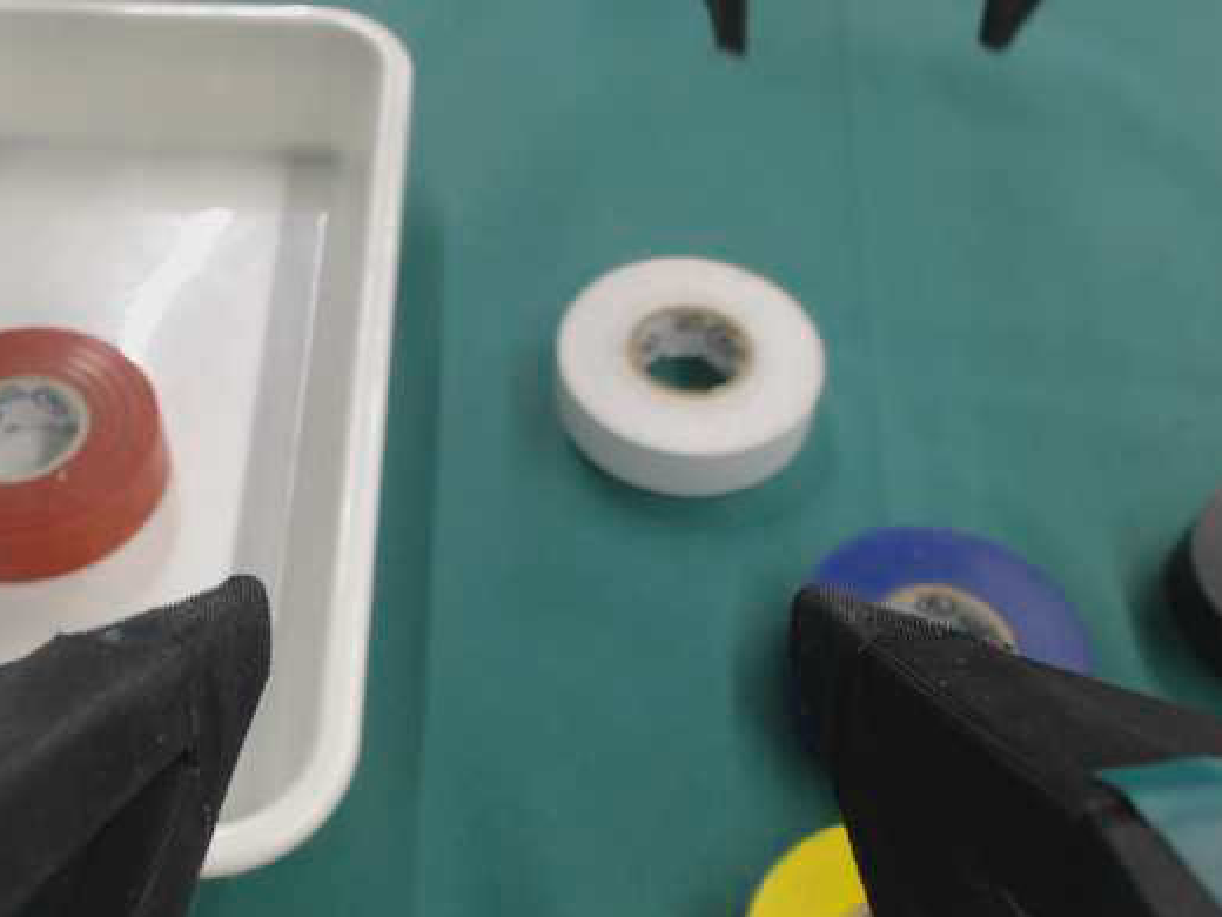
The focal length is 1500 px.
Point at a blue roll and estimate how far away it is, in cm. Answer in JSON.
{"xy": [964, 581], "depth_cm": 38.1}
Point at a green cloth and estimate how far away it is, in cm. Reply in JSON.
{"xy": [1032, 241], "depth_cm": 48.4}
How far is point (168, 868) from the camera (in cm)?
13.6
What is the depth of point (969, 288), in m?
0.47
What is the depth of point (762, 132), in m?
0.51
